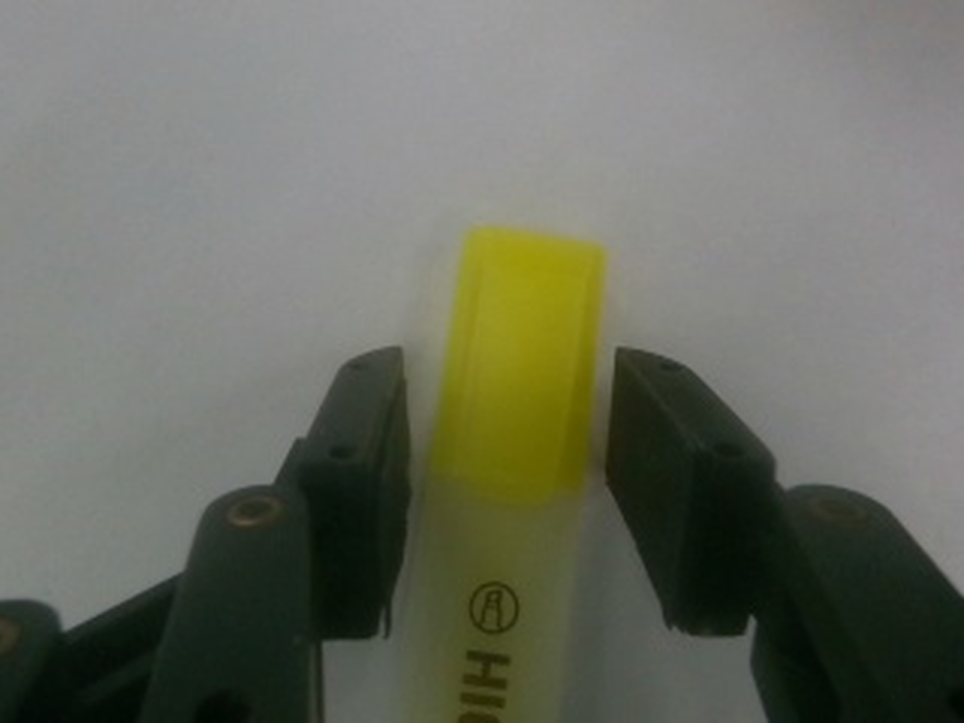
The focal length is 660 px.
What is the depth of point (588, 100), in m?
0.120
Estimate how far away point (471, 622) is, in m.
0.093
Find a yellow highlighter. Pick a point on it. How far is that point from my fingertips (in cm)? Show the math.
Where the fingertips would meet: at (501, 405), depth: about 11.4 cm
Yellow highlighter: at (492, 558), depth: about 9.7 cm
Ahead = object depth - fingertip depth = 9.7 - 11.4 = -1.7 cm
Right of the fingertips: about -0.3 cm
Down from the fingertips: about 2.2 cm
Total distance = sqrt(ahead^2 + right^2 + down^2) = sqrt((-1.7)^2 + (-0.3)^2 + 2.2^2) = 2.8 cm
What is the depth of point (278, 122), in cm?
11.6
